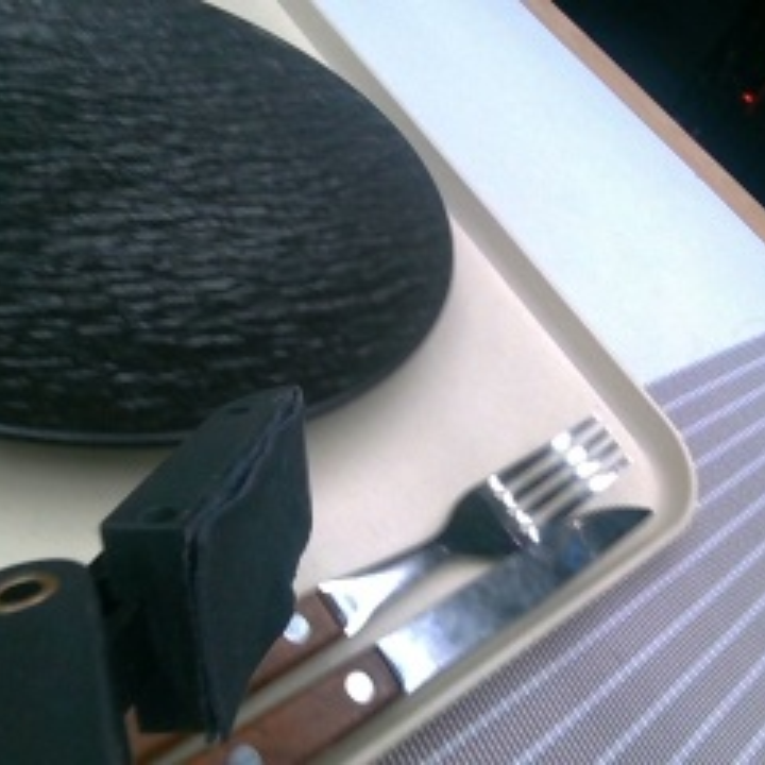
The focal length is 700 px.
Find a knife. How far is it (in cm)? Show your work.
Pixel: (431, 648)
Edge pixels: (411, 619), (442, 667)
Apparent span = sqrt((442 - 411)**2 + (667 - 619)**2) = 57 px
True span ~ 1.4 cm
Depth = focal length * true span / apparent span = 700 * 1.4 / 57 = 17.2 cm
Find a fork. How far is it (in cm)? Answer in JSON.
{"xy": [549, 482], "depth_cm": 22.1}
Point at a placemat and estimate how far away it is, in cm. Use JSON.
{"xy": [709, 667], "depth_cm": 21.2}
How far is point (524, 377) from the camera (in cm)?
25.2
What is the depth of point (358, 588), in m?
0.171
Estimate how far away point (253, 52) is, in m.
0.270
